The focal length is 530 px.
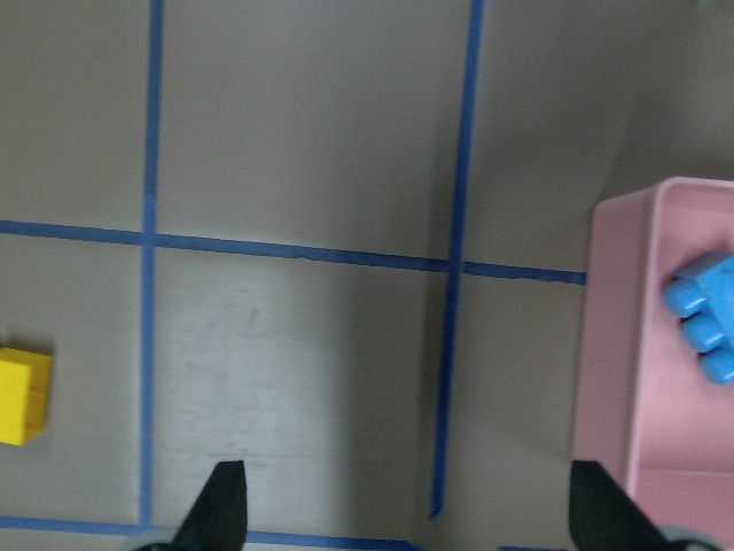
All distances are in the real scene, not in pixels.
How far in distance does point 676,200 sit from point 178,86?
1.254ft

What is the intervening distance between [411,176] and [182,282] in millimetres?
198

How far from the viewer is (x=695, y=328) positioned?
411mm

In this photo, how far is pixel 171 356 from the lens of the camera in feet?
1.392

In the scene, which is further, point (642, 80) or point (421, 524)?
point (421, 524)

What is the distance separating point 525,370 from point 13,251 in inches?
16.38

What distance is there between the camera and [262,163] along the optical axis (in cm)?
41.1

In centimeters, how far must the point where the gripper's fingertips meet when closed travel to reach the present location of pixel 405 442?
29.0

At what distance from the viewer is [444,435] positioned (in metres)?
0.440

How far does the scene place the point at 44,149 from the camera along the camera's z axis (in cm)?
40.4

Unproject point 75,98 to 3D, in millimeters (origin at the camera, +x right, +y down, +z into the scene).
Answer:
(-223, -136, 401)

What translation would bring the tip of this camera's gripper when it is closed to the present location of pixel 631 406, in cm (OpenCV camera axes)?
(15.8, 2.7, 18.7)

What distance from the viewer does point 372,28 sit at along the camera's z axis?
40.5 cm

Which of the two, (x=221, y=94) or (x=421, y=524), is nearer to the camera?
(x=221, y=94)

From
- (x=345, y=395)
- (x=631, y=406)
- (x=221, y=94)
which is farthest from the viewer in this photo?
(x=345, y=395)

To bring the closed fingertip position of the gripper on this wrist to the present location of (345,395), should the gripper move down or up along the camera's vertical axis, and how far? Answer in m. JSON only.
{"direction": "down", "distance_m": 0.038}

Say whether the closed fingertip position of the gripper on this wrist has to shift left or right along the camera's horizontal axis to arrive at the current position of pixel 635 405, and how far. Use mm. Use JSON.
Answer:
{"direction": "right", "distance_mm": 158}

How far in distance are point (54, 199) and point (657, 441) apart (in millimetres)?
524

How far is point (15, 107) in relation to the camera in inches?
15.74

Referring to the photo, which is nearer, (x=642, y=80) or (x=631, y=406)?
(x=631, y=406)

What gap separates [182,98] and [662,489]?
1.615 ft

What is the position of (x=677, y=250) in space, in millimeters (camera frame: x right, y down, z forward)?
(249, -22, 430)

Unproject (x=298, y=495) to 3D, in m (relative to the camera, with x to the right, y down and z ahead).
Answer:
(-0.059, 0.180, 0.440)

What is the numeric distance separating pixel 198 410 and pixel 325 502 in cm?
12.9

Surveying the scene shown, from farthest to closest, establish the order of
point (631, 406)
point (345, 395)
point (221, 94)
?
1. point (345, 395)
2. point (221, 94)
3. point (631, 406)

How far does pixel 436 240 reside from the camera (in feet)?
1.387

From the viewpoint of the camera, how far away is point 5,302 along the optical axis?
41.5 centimetres
